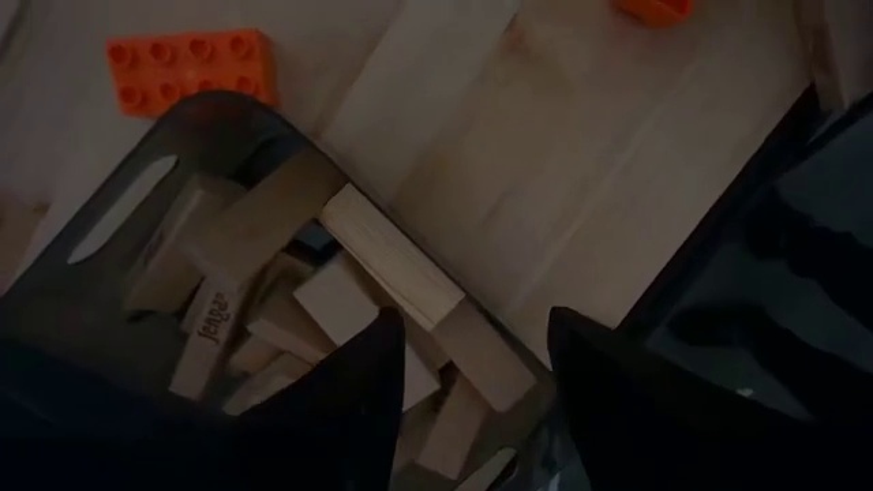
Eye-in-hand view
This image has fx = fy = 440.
<question>If the wooden block @ (x=386, y=253) started tipping sideways toward the small red-orange block @ (x=168, y=67), which side of the wooden block @ (x=386, y=253), left or right as the camera sees it, would need a brace?
[1] right
[2] left</question>
<answer>2</answer>
<question>If this photo were printed on clear film and viewed from the front, would the wooden block @ (x=386, y=253) be on the left or right of the small red-orange block @ (x=168, y=67)?
[1] left
[2] right</question>
<answer>2</answer>
<question>Reading the picture as a north-up map, is the small red-orange block @ (x=168, y=67) further north than the wooden block @ (x=386, y=253)?
[1] no
[2] yes</question>
<answer>2</answer>
